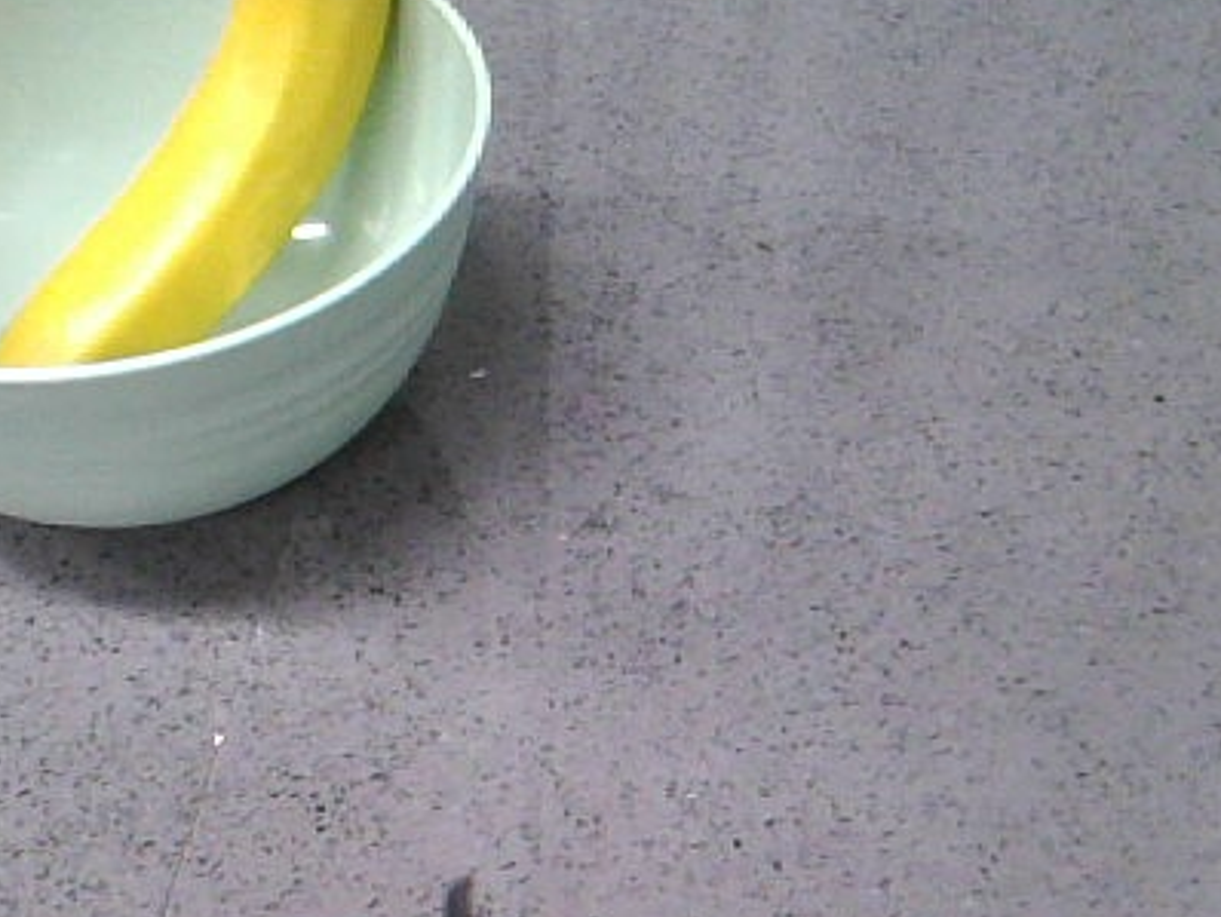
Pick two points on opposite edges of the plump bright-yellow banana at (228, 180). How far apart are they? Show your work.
Real size ≈ 4.1 cm
Edge pixels: (163, 139), (295, 223)
Size in pixels = √((295 - 163)² + (223 - 139)²) = 156 px
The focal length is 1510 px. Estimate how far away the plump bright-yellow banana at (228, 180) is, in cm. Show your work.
Distance from the camera = focal length × real size / size in pixels = 1510 × 4.1 / 156 = 39.7 cm
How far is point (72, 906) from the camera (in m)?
0.344
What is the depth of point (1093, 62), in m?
0.539
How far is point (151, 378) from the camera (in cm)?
31.6
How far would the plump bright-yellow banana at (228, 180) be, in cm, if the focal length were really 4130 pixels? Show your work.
Distance from the camera = focal length × real size / size in pixels = 4130 × 4.1 / 156 = 108.5 cm
